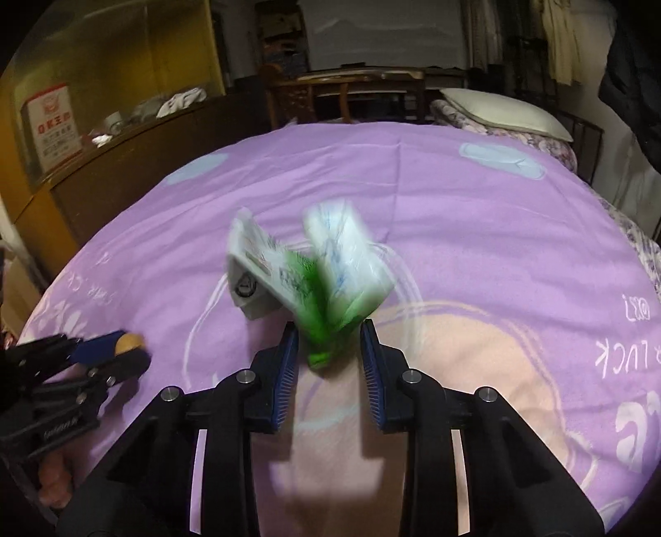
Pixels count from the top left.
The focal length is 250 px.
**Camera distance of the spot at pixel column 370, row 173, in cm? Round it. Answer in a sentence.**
The spot at pixel column 370, row 173 appears at a camera distance of 30 cm.

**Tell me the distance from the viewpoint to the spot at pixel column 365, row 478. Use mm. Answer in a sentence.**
The range from the camera to the spot at pixel column 365, row 478 is 82 mm.

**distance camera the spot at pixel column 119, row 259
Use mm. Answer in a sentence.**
The spot at pixel column 119, row 259 appears at a camera distance of 243 mm.

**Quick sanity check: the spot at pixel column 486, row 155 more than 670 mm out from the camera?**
No.

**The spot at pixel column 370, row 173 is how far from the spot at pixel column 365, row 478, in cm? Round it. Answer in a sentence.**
In the real scene, the spot at pixel column 365, row 478 and the spot at pixel column 370, row 173 are separated by 31 cm, point to point.

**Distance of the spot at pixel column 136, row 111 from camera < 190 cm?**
Yes.

